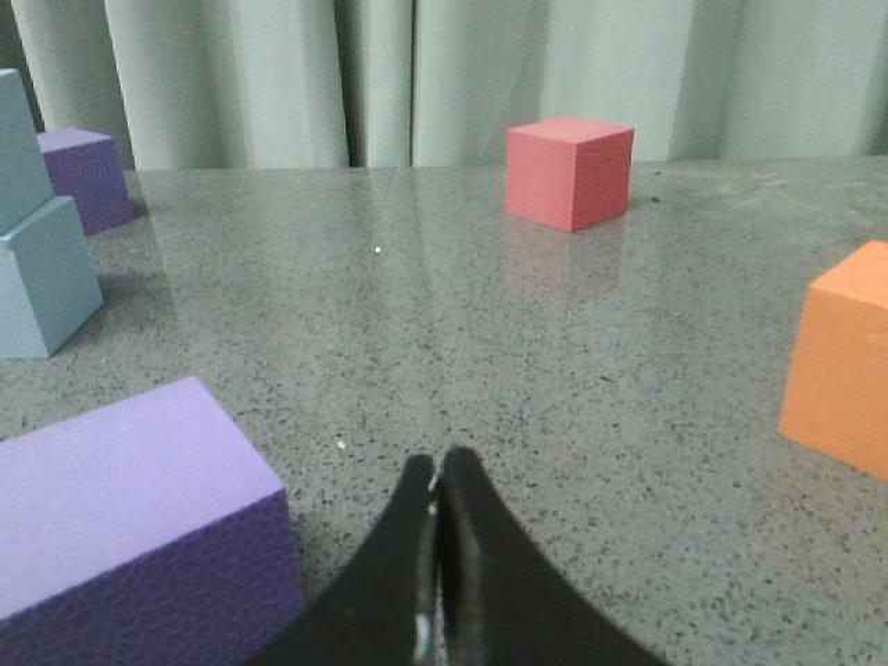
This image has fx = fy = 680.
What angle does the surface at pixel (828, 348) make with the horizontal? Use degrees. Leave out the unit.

89

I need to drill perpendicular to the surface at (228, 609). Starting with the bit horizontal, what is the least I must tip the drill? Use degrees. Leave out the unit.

2

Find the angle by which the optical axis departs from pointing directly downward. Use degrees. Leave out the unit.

62

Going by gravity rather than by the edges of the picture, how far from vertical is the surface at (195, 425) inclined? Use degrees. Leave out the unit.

89

